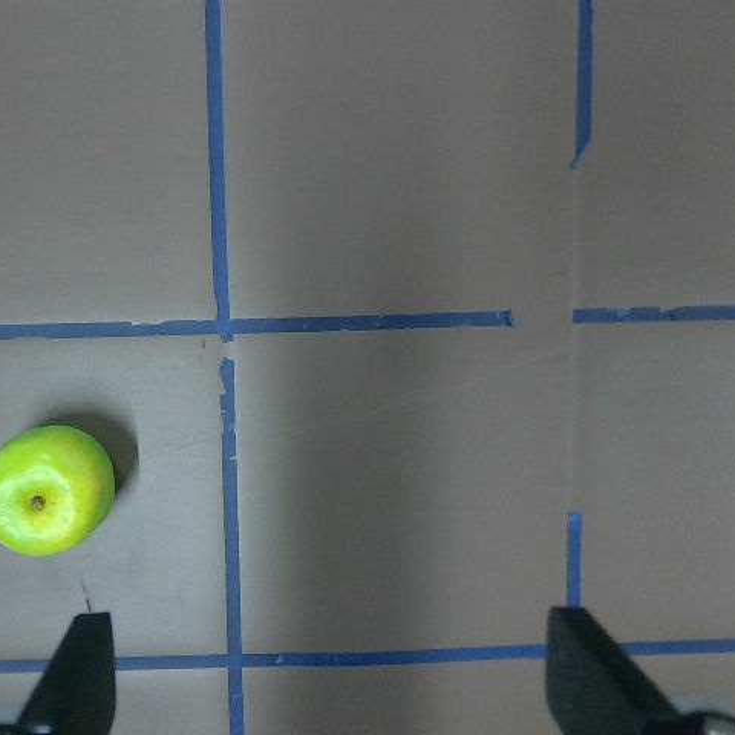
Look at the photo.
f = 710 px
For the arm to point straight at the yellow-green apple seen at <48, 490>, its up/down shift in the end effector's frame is 4.5 cm down.
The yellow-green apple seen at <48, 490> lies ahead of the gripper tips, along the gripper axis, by 26.4 cm.
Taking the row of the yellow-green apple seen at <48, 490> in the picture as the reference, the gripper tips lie below it.
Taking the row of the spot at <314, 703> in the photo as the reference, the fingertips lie above it.
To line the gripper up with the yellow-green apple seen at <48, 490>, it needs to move 14.9 cm to the left.
